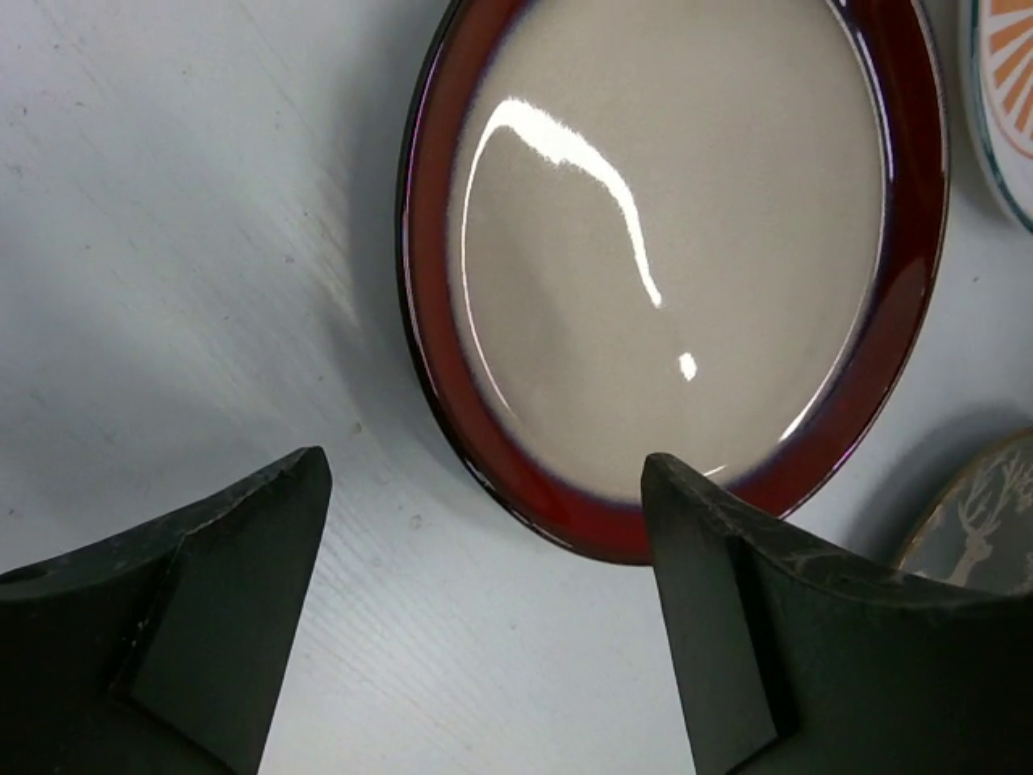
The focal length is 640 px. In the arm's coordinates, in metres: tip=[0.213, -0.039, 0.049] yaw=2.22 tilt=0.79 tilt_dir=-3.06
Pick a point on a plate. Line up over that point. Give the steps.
Plate: at (665, 251)
Where the gripper would land: (460, 450)
Gap right in the image ≈ 0.080 m
Gap up in the image ≈ 0.048 m
Image right, in the arm's axes = (cos(yaw), sin(yaw)) = (cos(2.22), sin(2.22)) = (-0.605, 0.797)
Image up, in the arm's axes = (-sin(yaw), cos(yaw)) = (-0.797, -0.605)
Move = gap right × image right + gap up × image up = 0.080 × (-0.605, 0.797) + 0.048 × (-0.797, -0.605) = (-0.087, 0.035) m
Target = tip + move = (0.213, -0.039) + (-0.087, 0.035) = (0.126, -0.004) m
Distance to move = √((-0.087)² + 0.035²) = 0.094 m
Lined up before moving (within 0.02 m)? 0.094 ≥ 0.02, so no
